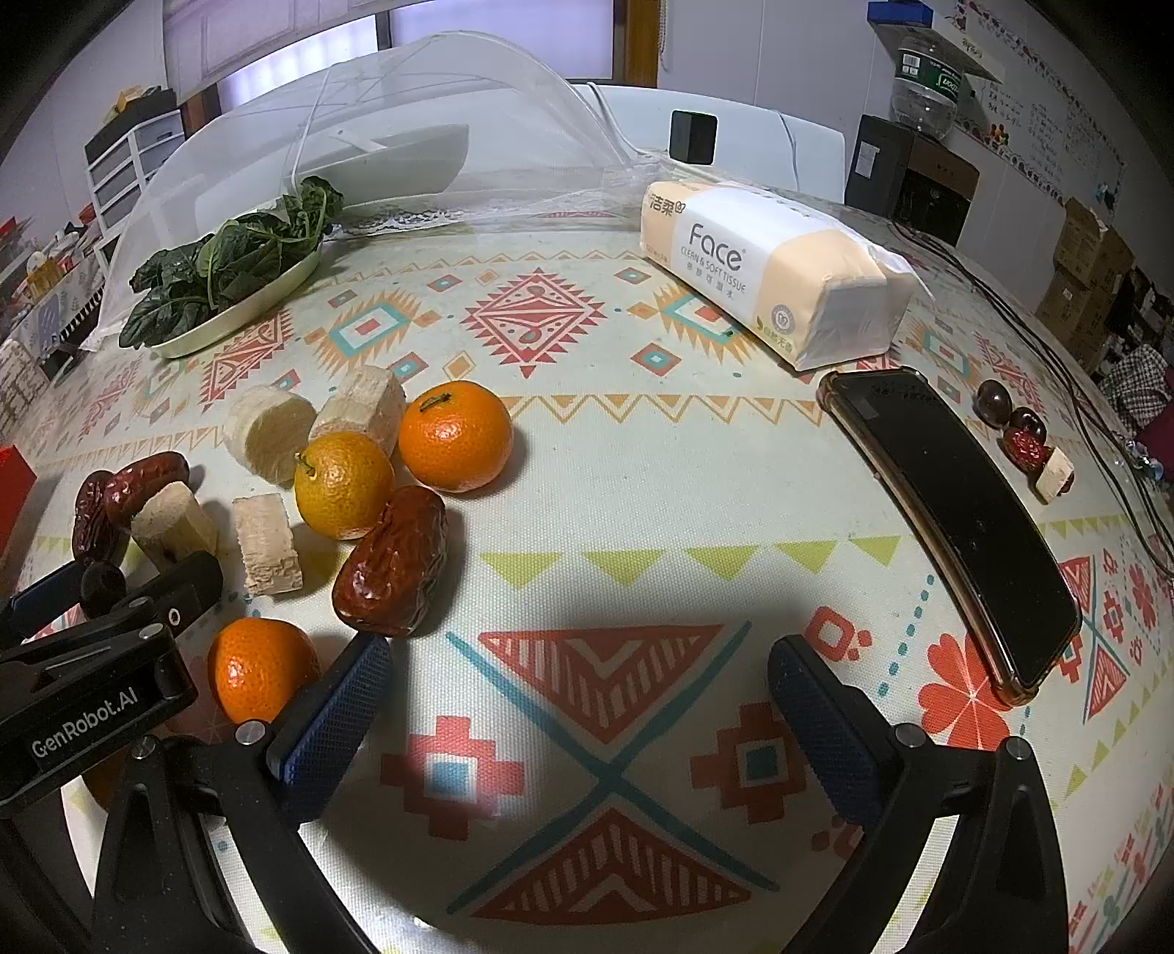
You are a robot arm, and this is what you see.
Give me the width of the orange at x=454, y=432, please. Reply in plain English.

A grasp on the orange at x=454, y=432 requires a jaw opening of about 3.5 centimetres.

